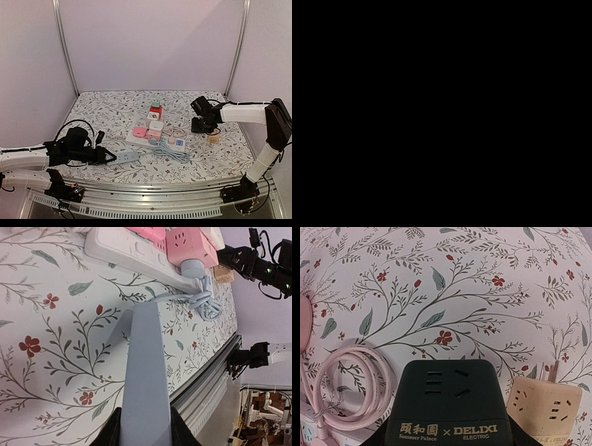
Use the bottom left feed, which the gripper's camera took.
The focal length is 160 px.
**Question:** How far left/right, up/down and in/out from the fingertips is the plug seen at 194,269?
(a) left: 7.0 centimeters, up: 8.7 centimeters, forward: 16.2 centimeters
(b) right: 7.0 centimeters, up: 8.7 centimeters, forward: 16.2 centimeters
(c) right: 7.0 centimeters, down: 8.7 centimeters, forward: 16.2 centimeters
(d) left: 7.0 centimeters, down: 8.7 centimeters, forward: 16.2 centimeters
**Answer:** b

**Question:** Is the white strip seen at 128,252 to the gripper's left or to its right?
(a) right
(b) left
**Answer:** b

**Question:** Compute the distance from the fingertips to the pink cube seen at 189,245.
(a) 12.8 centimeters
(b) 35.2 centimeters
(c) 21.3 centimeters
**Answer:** c

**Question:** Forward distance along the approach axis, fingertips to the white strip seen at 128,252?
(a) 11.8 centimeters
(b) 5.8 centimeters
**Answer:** a

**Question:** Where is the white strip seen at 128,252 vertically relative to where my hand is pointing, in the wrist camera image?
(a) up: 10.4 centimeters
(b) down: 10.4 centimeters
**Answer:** a

